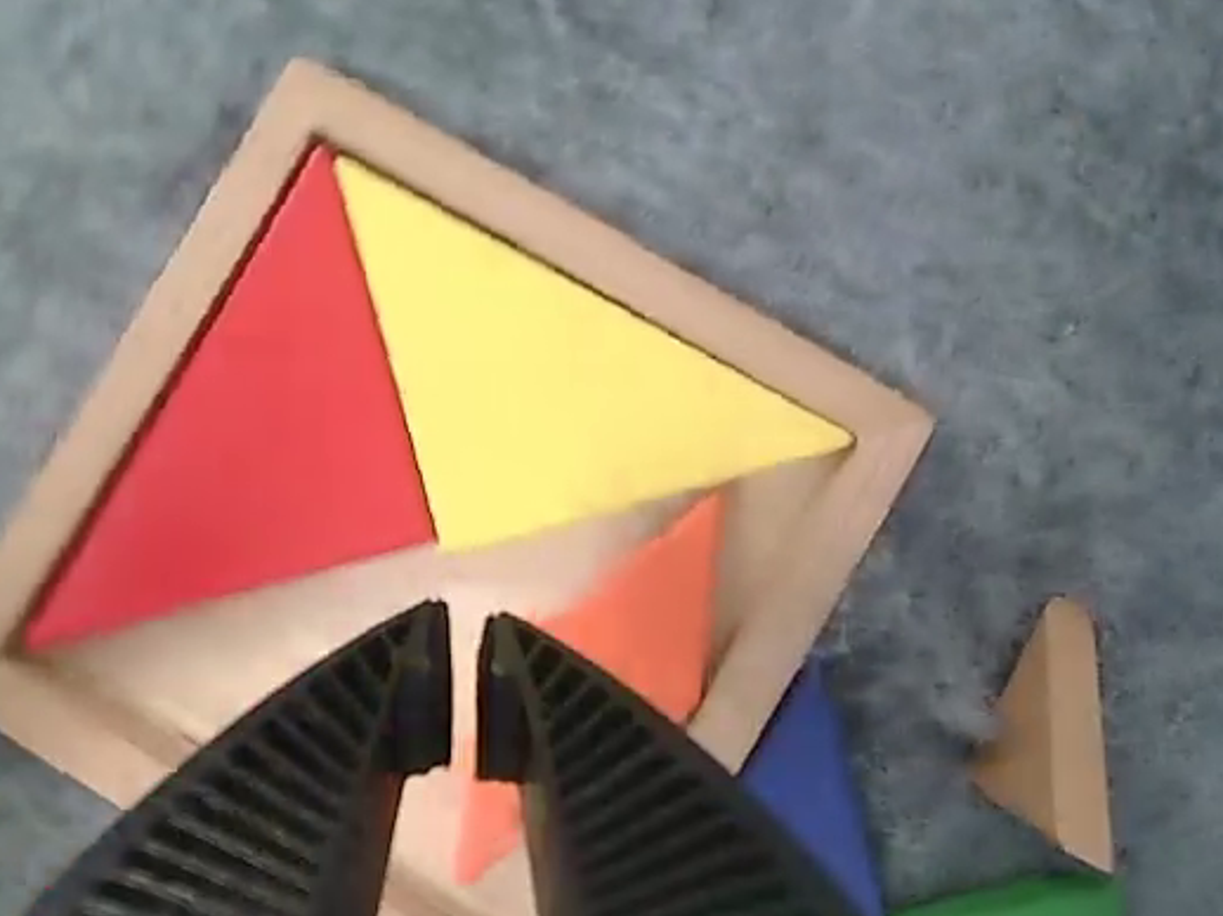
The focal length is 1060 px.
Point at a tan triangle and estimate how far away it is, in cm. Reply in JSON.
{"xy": [1054, 730], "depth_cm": 16.1}
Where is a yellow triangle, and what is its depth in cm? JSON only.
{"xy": [541, 390], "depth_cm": 17.4}
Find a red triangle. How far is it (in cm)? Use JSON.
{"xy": [258, 456], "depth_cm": 17.5}
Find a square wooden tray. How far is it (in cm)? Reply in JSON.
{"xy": [119, 367], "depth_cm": 17.7}
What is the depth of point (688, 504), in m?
0.173
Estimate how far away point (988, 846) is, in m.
0.175
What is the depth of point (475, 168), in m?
0.180
